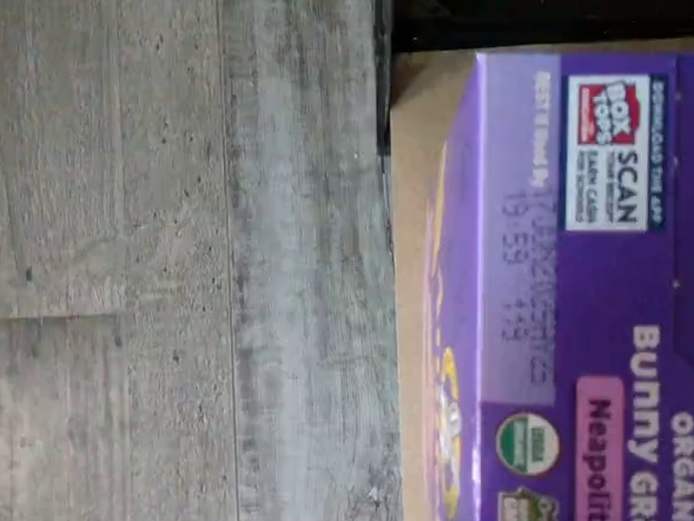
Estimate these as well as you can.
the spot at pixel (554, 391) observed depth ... 4.5 inches
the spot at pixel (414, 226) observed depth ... 12.4 inches
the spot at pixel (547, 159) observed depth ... 4.5 inches
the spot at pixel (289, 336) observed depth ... 15.3 inches
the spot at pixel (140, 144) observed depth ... 15.6 inches
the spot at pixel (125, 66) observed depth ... 15.6 inches
